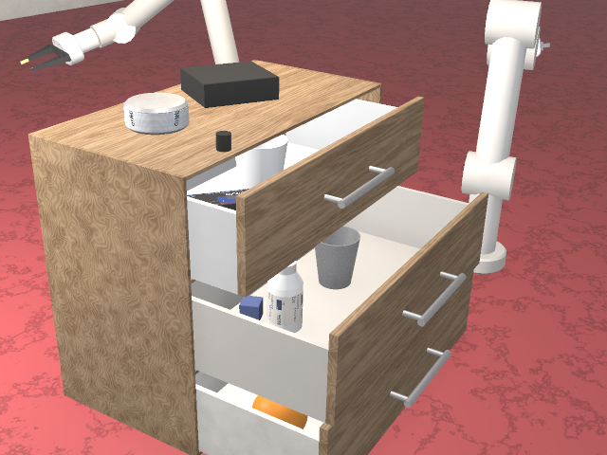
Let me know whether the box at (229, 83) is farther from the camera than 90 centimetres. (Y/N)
Y
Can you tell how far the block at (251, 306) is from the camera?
about 111.4 centimetres
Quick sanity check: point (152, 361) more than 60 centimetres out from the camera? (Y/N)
Y
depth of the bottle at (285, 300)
about 107.6 centimetres
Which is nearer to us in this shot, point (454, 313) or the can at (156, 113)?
the can at (156, 113)
